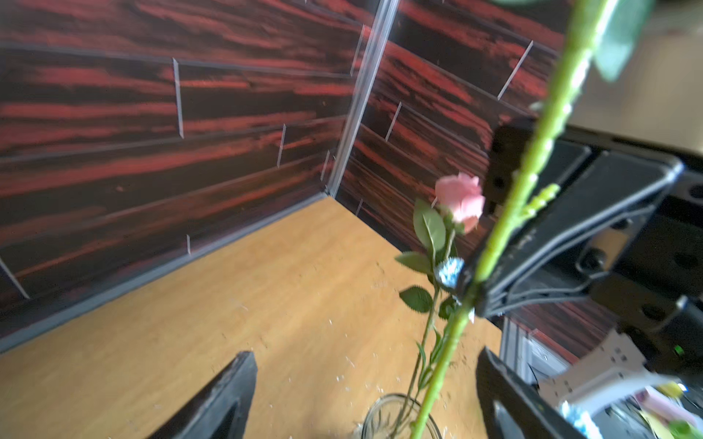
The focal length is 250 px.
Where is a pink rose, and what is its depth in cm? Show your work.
Pixel: (460, 205)
Opposite edges: (453, 175), (469, 232)
Size in the image = sqrt((469 - 453)^2 + (232 - 175)^2) = 59 px
Actual size ≈ 6.1 cm
Depth = focal length * actual size / size in the image = 250 * 6.1 / 59 = 25.8 cm
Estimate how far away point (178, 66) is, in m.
0.344
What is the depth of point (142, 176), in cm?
38.7
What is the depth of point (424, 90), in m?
0.676
